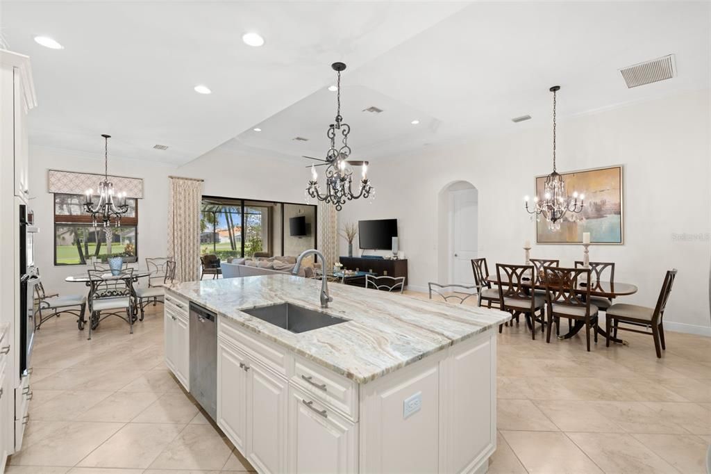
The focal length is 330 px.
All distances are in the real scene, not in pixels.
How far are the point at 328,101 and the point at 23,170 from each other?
377 cm

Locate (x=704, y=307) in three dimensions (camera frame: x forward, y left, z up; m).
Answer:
(4.21, -4.50, -0.91)

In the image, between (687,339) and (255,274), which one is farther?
(255,274)

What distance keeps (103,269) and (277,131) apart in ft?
13.0

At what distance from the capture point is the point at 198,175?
720cm

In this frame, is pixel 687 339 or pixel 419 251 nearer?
pixel 687 339

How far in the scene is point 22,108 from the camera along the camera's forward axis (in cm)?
197

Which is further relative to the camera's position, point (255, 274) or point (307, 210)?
point (307, 210)

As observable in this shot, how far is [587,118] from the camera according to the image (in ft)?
16.6

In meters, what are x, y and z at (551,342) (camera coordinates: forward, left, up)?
(3.95, -2.37, -1.27)

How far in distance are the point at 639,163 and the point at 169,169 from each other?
27.1 ft

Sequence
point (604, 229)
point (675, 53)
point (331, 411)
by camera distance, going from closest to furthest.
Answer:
point (331, 411) → point (675, 53) → point (604, 229)

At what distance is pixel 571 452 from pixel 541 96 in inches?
167

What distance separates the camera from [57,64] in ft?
10.0

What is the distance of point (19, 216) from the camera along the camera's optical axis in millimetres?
1931

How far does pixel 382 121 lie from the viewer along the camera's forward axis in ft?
19.7

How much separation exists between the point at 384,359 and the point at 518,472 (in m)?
1.29

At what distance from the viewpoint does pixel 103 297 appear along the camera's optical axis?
177 inches

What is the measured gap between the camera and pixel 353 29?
251 centimetres

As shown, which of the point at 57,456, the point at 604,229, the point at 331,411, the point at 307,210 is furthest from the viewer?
the point at 307,210

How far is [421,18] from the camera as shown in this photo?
92.7 inches

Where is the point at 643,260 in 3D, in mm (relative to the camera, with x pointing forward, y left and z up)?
(4582, -4045, -326)

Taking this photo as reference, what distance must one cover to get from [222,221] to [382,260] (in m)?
3.90
